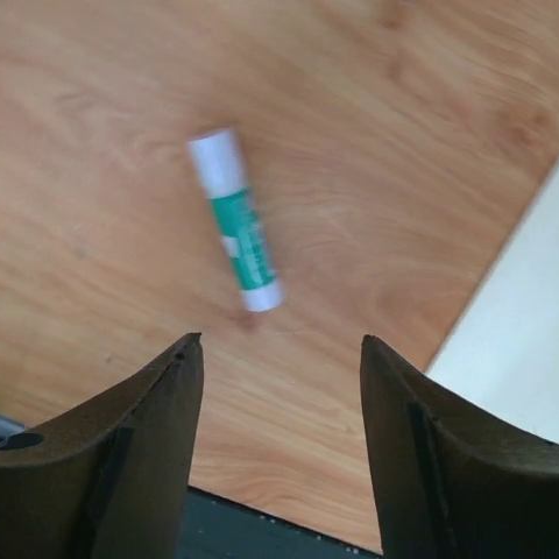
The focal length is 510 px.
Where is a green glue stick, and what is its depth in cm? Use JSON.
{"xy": [216, 154], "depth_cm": 21.4}
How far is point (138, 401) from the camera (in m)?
0.092
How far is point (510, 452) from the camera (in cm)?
7.0
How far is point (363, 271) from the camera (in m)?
0.266
